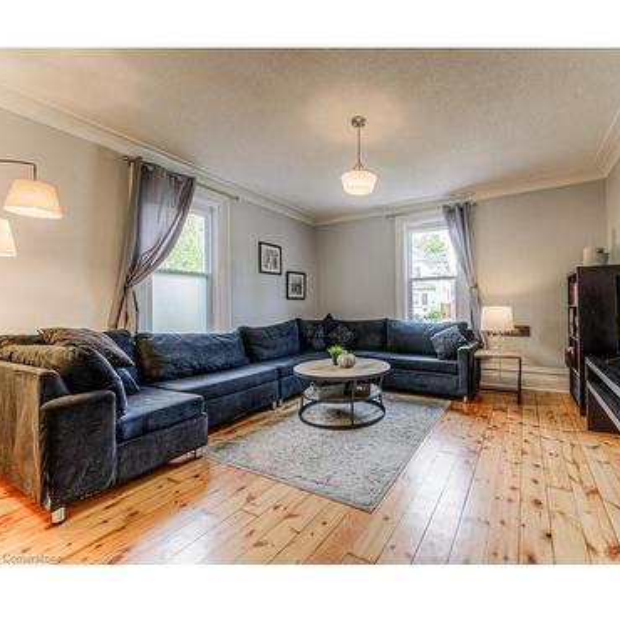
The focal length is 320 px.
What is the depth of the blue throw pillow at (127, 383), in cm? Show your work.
Edges: (121, 367), (134, 394)
Real span ≈ 22.1 cm
Apparent span = √((134 - 121)² + (394 - 367)²) = 30 px
Depth = focal length × real span / apparent span = 320 × 22.1 / 30 = 235.7 cm
